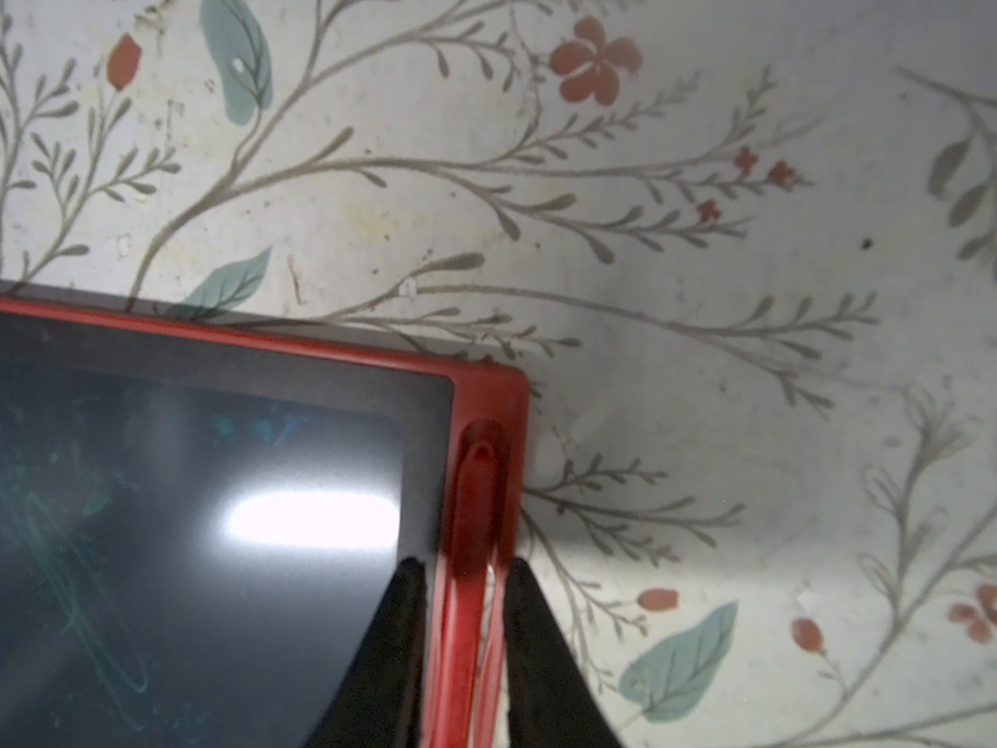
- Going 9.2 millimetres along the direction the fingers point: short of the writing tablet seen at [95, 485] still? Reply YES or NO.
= YES.
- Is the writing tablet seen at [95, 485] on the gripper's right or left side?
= left
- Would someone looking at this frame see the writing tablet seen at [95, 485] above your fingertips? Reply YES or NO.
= YES.
